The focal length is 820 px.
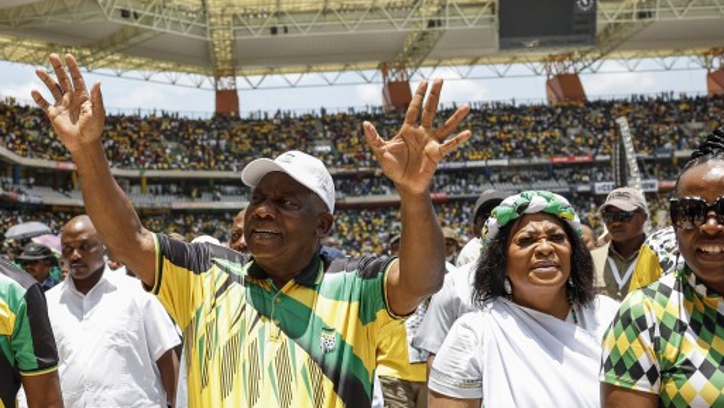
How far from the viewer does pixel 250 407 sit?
2366mm

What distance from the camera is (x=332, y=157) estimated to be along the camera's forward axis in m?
48.5

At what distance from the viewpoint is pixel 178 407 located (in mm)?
4027

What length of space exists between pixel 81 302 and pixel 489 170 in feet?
148

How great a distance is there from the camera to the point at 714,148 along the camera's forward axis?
95.1 inches

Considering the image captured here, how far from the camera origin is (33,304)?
9.31ft

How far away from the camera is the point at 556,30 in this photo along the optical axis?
120 feet

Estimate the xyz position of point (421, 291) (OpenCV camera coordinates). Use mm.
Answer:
(161, 247, 2363)

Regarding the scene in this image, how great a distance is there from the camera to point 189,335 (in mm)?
2584

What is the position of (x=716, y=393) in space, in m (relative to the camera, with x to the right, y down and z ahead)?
(0.81, 0.44, 2.05)

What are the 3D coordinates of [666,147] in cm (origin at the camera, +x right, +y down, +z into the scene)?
(1653, -311, 4798)

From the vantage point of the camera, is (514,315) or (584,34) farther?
(584,34)

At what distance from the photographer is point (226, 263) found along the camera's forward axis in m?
2.62

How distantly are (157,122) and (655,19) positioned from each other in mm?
27080

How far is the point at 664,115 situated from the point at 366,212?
18744 millimetres

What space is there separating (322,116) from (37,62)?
61.4 feet

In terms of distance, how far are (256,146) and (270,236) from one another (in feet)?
152

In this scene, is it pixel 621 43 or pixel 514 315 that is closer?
pixel 514 315

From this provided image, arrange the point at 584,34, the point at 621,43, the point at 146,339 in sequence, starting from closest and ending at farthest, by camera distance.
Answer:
1. the point at 146,339
2. the point at 584,34
3. the point at 621,43

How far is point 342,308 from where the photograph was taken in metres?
2.51

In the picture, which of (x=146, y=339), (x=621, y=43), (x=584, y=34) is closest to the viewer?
(x=146, y=339)

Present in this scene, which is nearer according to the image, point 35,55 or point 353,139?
point 35,55

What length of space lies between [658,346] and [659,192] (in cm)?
4666
